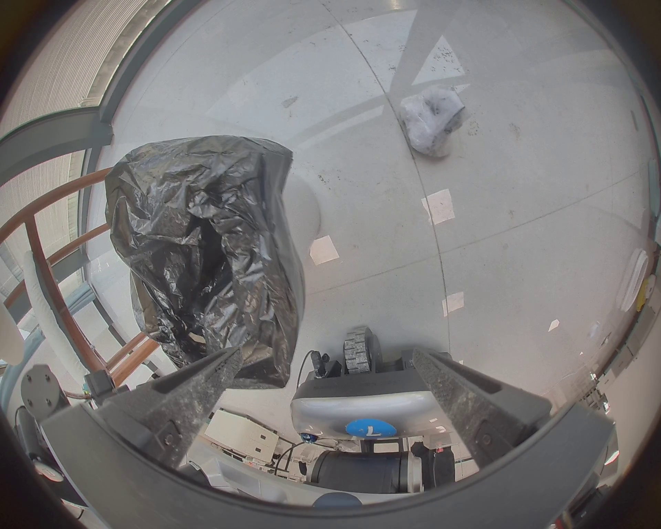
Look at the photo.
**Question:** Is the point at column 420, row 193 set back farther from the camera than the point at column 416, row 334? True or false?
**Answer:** False

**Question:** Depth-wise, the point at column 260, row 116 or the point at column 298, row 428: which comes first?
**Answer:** point at column 260, row 116

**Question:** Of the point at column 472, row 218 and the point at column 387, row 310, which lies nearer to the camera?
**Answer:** point at column 472, row 218

